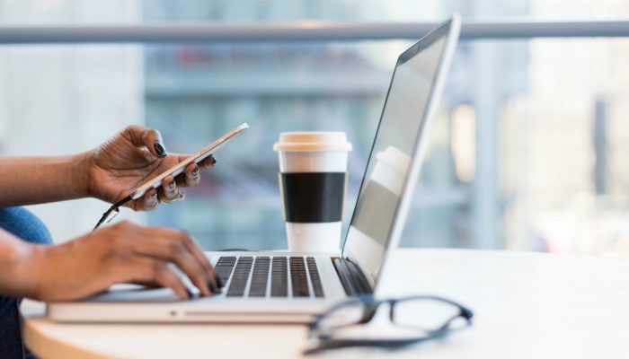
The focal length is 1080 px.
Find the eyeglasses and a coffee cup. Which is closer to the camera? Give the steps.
Eyeglasses: pixel (401, 322), depth: about 82.8 cm
Coffee cup: pixel (313, 188), depth: about 121.8 cm
Compare the depths: 82.8 < 121.8
Answer: eyeglasses
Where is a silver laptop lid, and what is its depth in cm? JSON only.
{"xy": [399, 150], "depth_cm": 95.0}
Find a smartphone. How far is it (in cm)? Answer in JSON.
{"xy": [187, 161], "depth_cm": 110.6}
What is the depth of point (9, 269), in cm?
83.1
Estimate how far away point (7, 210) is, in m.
1.241
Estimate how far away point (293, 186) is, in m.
1.223
